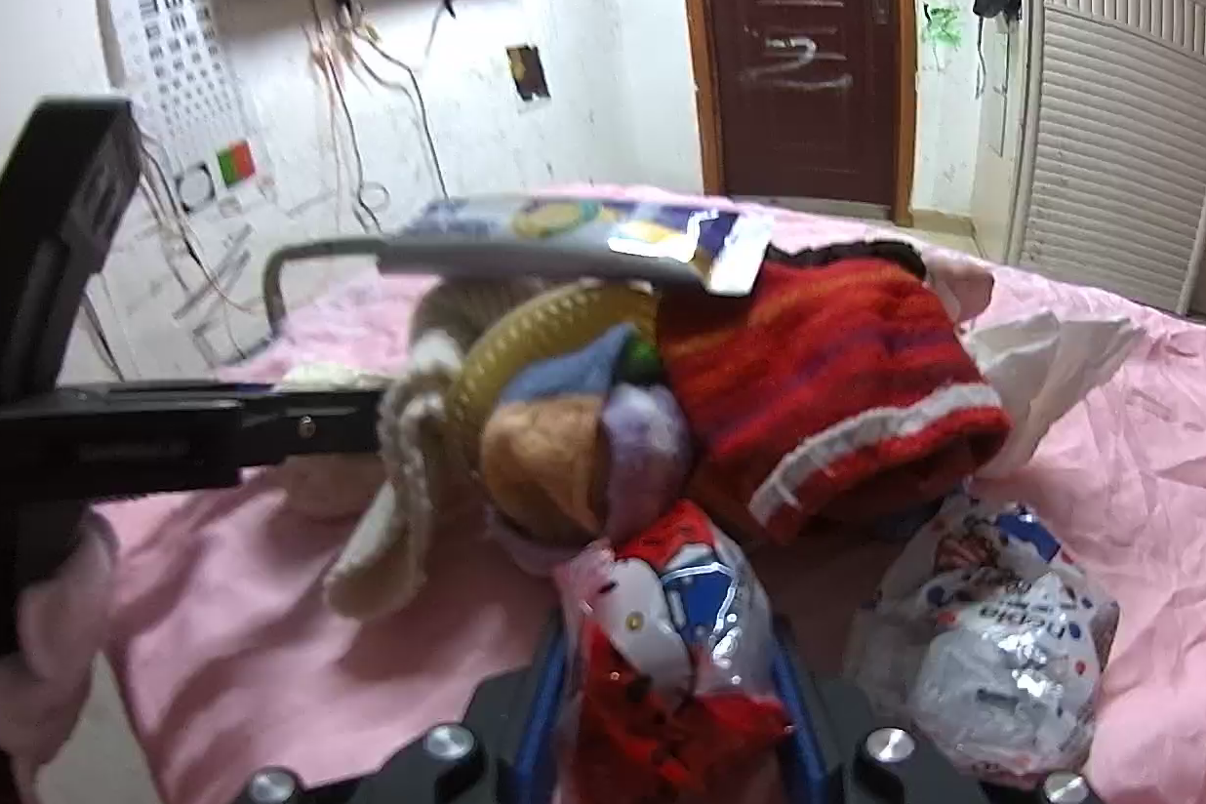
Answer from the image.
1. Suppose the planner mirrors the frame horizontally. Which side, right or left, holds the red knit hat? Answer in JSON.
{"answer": "left"}
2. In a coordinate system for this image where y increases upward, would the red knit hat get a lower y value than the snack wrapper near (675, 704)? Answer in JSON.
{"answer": "no"}
